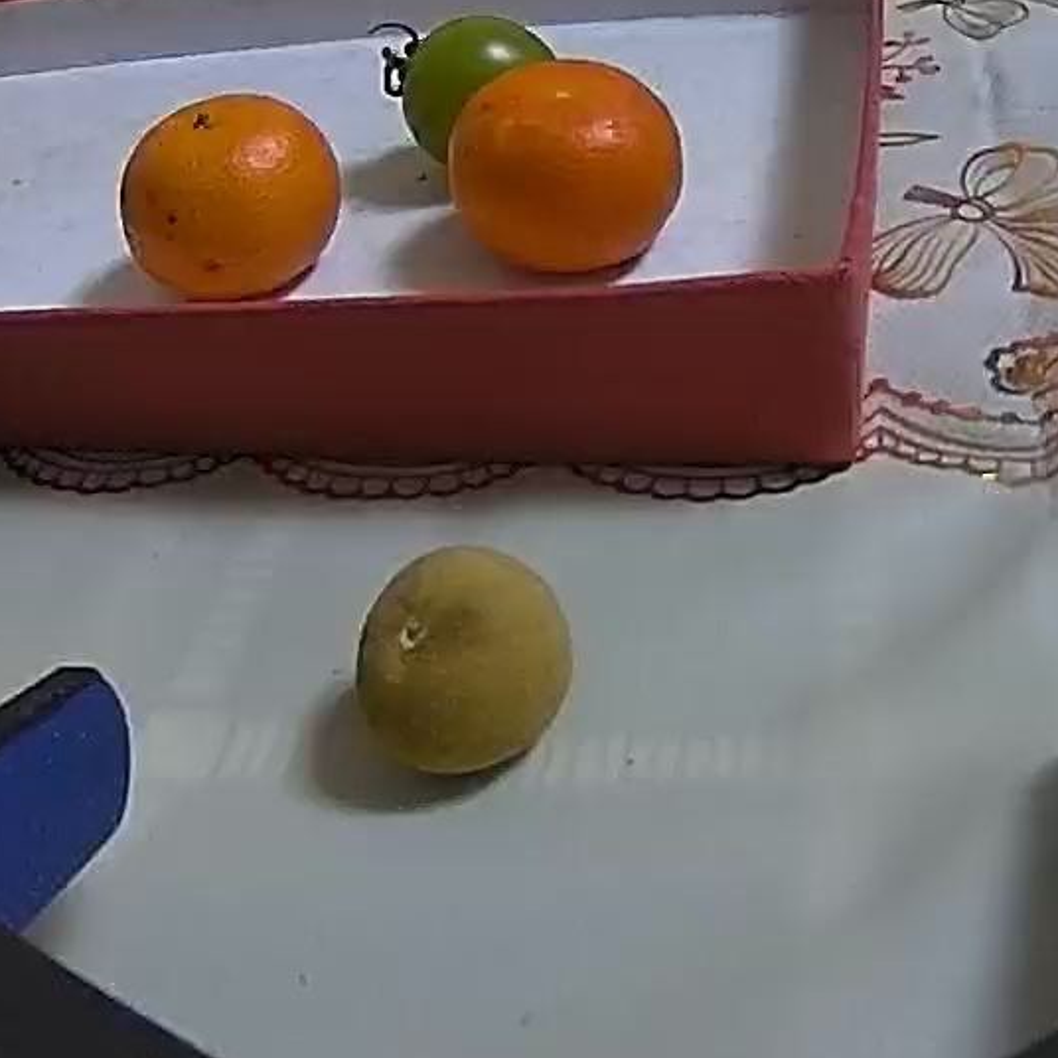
- To make the orange located at column 229, row 180 as far from the camera as the yellow-green fruit located at column 458, row 654, which way would the orange located at column 229, row 180 need to move, toward the camera or away from the camera?
(a) away from the camera
(b) toward the camera
- (b) toward the camera
- Facing the camera, which way do I nudge the yellow-green fruit located at column 458, row 654 so it gets nearer the orange located at column 229, row 180, my left or right?
(a) left
(b) right
- (b) right
- If the orange located at column 229, row 180 slid steadily leftward across the picture while the yellow-green fruit located at column 458, row 654 stayed put, would their side-to-side gap shrink at first?
(a) yes
(b) no
- (b) no
